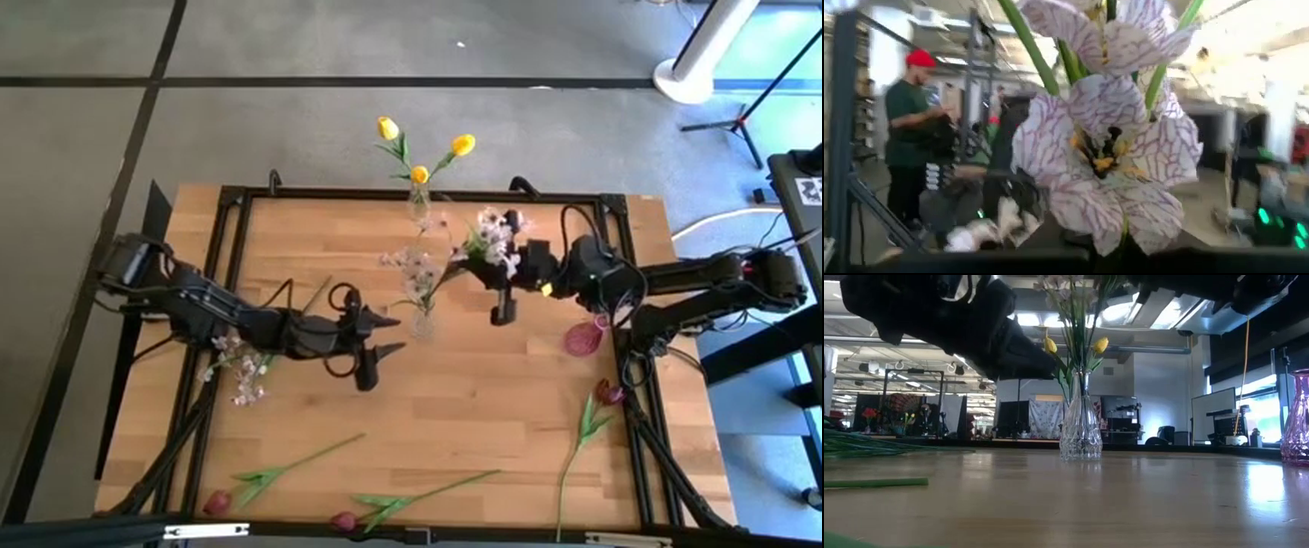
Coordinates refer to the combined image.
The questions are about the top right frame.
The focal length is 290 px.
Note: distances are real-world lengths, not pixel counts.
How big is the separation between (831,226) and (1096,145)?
690mm

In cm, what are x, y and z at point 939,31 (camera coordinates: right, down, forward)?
(-203.0, -168.7, 464.0)

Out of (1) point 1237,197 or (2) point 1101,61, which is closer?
(2) point 1101,61

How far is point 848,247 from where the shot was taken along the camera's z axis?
0.573m

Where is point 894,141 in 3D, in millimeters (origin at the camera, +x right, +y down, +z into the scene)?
(-1295, 38, 2149)

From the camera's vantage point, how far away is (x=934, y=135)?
2202 millimetres

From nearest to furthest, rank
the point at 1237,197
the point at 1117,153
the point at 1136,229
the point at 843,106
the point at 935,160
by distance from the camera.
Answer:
the point at 1136,229
the point at 1117,153
the point at 843,106
the point at 935,160
the point at 1237,197

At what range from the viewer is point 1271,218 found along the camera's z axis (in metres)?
2.953

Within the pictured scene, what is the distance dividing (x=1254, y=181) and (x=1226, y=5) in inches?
84.61

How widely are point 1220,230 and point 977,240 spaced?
3707 mm

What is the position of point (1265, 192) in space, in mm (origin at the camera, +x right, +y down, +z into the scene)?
(2195, 625, 3261)

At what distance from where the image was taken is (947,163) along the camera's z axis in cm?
214.6

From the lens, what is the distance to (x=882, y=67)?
167.45 inches

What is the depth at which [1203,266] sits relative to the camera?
0.038 meters

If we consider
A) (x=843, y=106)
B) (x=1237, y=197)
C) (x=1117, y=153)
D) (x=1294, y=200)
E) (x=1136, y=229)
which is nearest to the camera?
(x=1136, y=229)

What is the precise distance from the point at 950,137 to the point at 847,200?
1.820 meters

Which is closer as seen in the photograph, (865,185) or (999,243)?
(999,243)

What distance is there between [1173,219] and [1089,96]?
0.040 meters

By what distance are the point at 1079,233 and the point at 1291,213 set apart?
358.8 centimetres

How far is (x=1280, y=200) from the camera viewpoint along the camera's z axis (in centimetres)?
314.7

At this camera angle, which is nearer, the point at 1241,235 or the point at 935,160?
the point at 935,160

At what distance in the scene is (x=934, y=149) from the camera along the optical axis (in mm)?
2191

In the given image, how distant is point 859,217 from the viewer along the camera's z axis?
0.604m
